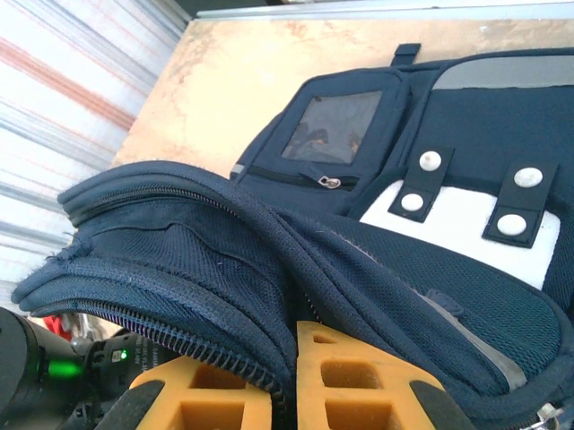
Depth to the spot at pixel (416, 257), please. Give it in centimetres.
20.0 centimeters
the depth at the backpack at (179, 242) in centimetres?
7.6 centimeters
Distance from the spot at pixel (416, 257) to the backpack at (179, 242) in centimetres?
15.9 centimeters
